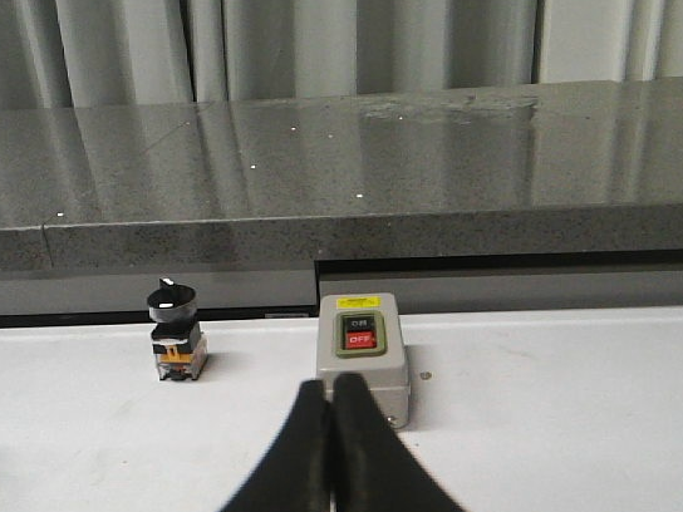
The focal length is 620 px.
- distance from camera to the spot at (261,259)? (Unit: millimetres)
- approximately 517 mm
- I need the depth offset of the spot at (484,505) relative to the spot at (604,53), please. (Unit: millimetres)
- approximately -706 mm
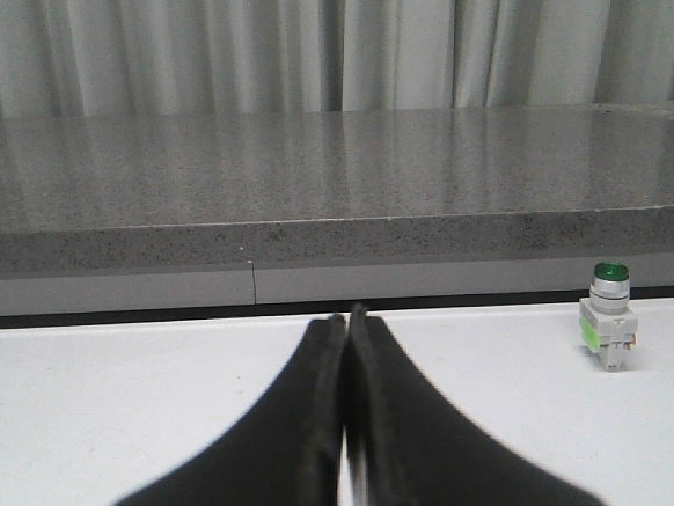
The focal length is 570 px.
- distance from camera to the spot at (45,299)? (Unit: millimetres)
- approximately 543 mm
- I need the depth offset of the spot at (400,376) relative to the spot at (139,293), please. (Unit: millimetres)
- approximately -452 mm
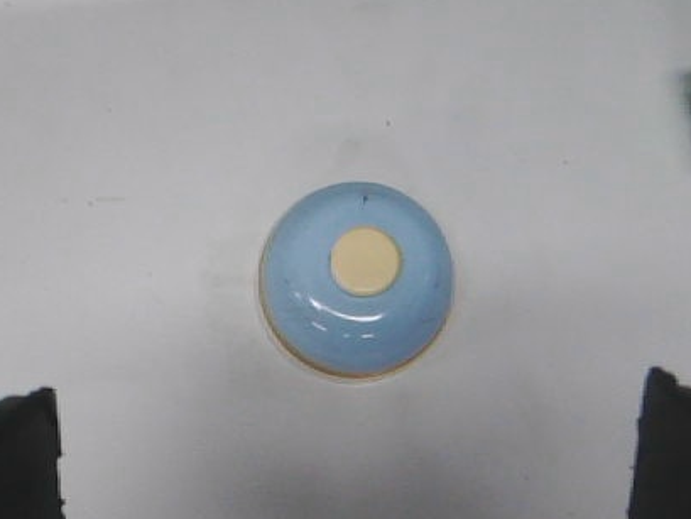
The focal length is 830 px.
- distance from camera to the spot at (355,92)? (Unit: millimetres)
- approximately 293 mm
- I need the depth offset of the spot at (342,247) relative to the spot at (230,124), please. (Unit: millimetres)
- approximately -45 mm
